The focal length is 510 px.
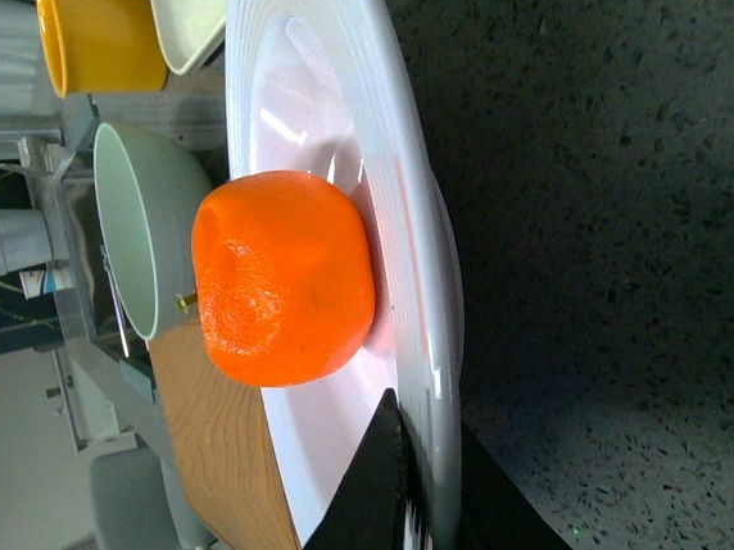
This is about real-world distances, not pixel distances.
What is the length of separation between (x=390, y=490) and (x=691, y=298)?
0.085 meters

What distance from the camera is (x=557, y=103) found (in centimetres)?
13.1

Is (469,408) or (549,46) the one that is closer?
(549,46)

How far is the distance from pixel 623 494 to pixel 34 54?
3.429 feet

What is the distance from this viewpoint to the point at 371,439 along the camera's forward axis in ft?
0.271

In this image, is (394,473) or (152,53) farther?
(152,53)

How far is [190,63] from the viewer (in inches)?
11.62

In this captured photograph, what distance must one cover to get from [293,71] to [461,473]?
0.148 m

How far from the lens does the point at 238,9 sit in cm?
17.2

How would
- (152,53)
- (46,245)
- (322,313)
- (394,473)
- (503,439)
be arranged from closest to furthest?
(394,473) < (322,313) < (503,439) < (152,53) < (46,245)

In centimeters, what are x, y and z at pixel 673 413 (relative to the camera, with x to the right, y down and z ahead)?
(7.3, 3.3, 12.2)

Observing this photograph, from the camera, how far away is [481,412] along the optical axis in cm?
17.4

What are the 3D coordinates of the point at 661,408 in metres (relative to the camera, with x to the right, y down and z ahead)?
(0.072, 0.033, 0.124)

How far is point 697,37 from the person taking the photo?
0.104 meters

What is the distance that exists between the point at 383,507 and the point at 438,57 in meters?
0.136

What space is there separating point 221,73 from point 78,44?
0.330 feet

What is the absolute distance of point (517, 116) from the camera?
141 millimetres

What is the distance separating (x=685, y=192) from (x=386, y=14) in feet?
0.261

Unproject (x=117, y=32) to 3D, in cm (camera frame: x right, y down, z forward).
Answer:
(-15.9, -15.5, 32.4)

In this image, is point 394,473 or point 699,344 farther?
point 699,344

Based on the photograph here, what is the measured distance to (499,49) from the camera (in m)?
0.142

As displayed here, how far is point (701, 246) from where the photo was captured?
110 millimetres

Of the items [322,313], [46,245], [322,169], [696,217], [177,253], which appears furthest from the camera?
[46,245]
